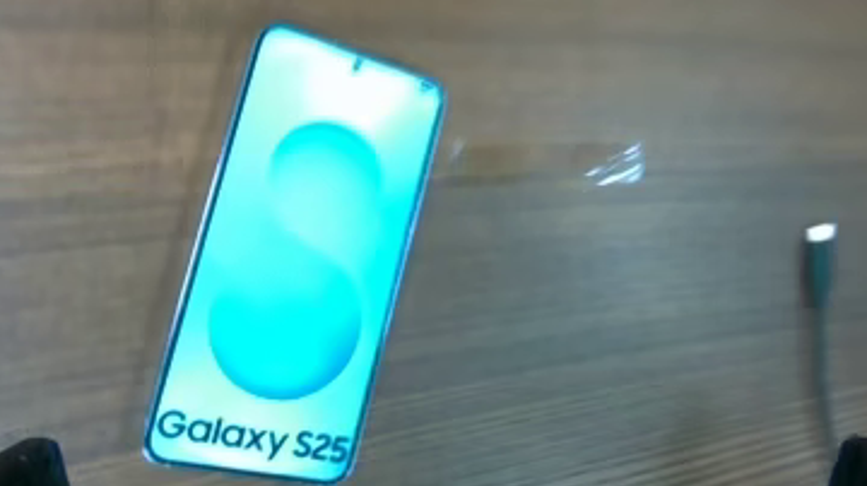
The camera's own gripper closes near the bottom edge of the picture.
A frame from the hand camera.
Query: Fingertips to the phone near column 295, row 273, what's the distance? (in cm) Return JSON.
Result: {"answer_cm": 17.4}
